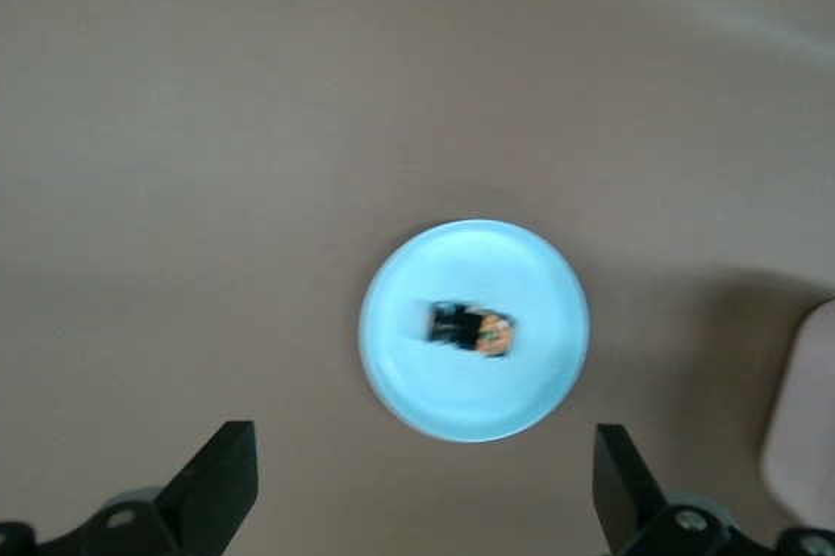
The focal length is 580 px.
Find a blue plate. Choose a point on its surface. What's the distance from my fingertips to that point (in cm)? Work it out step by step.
Where the fingertips would meet: at (424, 455), depth ≈ 16.4 cm
Blue plate: at (458, 395), depth ≈ 49.1 cm
Ahead = object depth - fingertip depth = 49.1 - 16.4 = 32.7 cm
Right of the fingertips ≈ 0.8 cm
Down from the fingertips ≈ 7.2 cm
Total distance = sqrt(ahead^2 + right^2 + down^2) = sqrt(32.7^2 + 0.8^2 + 7.2^2) = 33.5 cm
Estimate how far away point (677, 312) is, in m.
0.511
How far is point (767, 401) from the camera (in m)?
0.523
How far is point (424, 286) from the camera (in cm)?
48.3
